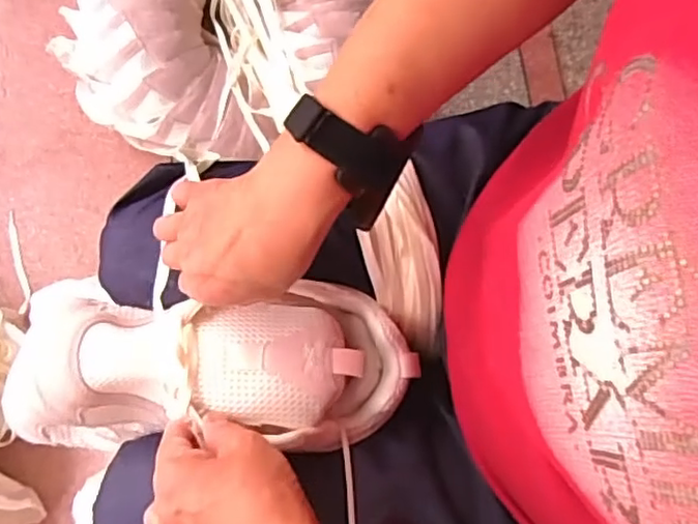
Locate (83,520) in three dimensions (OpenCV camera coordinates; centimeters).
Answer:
(-26.4, 25.2, 64.1)

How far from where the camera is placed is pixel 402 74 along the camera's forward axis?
0.30 metres

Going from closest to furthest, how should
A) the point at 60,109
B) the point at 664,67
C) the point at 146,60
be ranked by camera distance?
the point at 664,67 → the point at 146,60 → the point at 60,109

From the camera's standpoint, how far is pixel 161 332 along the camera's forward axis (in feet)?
1.41

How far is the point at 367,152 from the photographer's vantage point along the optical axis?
0.31 metres

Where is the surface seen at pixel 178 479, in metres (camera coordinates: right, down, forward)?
(-0.087, 0.108, 0.331)

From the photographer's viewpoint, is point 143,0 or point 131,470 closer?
point 131,470

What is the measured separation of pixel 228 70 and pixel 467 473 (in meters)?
0.59

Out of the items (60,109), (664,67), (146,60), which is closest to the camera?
(664,67)

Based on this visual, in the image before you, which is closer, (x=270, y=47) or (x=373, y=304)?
(x=373, y=304)

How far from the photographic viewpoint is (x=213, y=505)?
31.5 centimetres

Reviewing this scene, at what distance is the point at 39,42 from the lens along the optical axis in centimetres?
91.2

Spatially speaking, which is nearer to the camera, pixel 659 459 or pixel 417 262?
pixel 659 459

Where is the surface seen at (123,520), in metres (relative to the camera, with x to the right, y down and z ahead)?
(-0.145, 0.162, 0.416)

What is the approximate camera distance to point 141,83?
766 mm

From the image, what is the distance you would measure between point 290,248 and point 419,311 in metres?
0.16

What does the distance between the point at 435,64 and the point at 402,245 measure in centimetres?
17.1

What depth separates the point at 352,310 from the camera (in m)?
0.46

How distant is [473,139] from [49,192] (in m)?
0.66

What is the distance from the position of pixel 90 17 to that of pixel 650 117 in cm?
77.9

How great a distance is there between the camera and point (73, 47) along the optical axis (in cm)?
80.2

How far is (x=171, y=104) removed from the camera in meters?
0.78

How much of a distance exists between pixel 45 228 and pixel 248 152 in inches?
12.41
